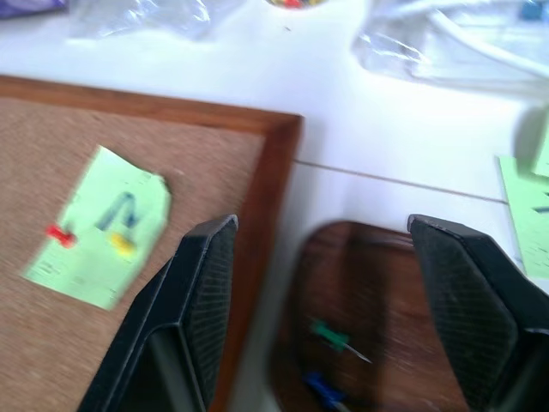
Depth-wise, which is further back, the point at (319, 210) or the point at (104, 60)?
The point at (104, 60)

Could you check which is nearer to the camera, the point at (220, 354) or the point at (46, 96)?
The point at (220, 354)

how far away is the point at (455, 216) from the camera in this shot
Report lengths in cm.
Roughly 17.0 centimeters

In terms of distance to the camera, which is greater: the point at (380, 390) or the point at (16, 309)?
The point at (16, 309)

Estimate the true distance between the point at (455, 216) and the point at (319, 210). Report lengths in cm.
Roughly 6.9 centimeters

